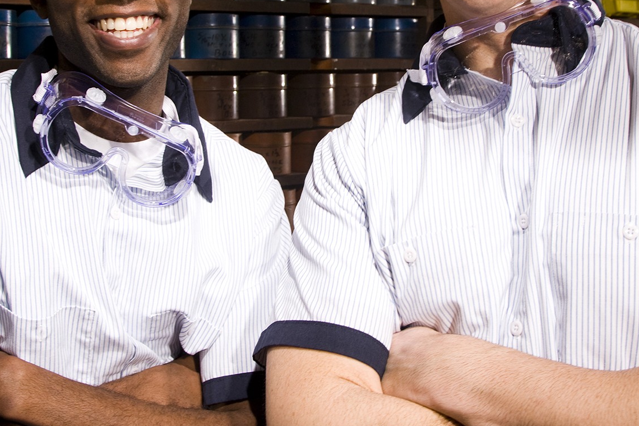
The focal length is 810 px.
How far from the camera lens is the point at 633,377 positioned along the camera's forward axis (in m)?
0.99

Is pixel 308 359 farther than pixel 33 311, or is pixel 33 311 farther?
pixel 33 311

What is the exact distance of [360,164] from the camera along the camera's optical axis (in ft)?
4.13

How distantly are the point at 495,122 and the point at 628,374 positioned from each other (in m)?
0.41

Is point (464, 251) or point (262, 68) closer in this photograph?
point (464, 251)

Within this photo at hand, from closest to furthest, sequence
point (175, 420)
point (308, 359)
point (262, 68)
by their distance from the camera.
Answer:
point (308, 359), point (175, 420), point (262, 68)

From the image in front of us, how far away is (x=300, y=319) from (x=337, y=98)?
260 centimetres

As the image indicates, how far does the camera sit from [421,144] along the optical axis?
1.24m

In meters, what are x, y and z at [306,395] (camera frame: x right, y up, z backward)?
(-0.02, -0.24, -1.11)

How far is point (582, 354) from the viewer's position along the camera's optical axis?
3.71ft

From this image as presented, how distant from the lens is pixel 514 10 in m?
1.23

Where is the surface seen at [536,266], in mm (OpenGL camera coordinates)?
(298, -71, -1139)

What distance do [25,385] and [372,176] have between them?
65 cm

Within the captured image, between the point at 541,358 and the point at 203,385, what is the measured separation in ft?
2.20

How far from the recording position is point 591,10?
121cm

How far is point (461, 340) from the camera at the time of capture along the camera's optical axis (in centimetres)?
112

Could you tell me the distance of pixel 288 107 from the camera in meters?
3.65

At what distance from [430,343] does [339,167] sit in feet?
1.00

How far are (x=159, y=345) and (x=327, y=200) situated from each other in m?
0.49

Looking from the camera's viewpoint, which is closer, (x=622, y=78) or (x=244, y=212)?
(x=622, y=78)

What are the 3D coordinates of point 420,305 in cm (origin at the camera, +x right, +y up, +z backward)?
(15, -13, -121)

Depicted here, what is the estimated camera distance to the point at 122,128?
1593mm

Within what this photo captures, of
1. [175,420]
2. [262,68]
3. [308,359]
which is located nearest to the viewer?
[308,359]
